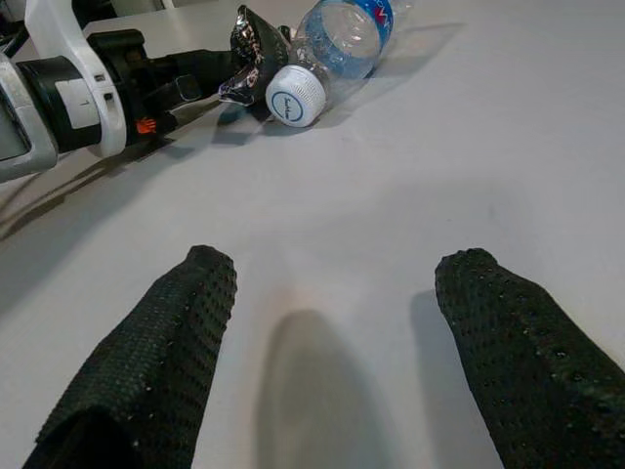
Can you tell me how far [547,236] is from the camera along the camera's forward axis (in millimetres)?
134

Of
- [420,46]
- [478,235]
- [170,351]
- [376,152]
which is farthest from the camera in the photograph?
[420,46]

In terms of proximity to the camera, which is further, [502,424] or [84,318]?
[84,318]

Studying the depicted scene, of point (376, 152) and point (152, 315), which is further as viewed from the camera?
point (376, 152)

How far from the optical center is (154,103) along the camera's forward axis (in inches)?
9.14

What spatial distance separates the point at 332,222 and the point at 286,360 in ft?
0.209

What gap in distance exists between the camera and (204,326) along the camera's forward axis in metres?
0.078

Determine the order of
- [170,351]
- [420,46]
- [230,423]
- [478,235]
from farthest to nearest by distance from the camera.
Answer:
1. [420,46]
2. [478,235]
3. [230,423]
4. [170,351]

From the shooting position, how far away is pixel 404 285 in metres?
0.133

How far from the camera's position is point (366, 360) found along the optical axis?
0.116 metres

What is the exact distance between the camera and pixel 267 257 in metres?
0.160

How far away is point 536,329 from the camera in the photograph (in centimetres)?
6.5

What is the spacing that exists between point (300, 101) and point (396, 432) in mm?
169

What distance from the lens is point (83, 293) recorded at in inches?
6.73

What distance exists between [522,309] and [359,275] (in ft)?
0.245

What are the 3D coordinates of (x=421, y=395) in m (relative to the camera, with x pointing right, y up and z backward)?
(0.029, -0.043, -0.104)

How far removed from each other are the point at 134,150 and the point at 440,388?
250 millimetres

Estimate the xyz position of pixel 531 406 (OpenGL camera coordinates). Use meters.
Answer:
(0.036, -0.028, -0.064)

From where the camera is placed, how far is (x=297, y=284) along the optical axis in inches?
5.71

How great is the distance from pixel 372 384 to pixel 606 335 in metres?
0.062

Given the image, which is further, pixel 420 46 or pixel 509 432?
pixel 420 46

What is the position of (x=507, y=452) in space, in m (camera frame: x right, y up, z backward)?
(0.035, -0.039, -0.071)

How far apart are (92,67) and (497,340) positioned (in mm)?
223
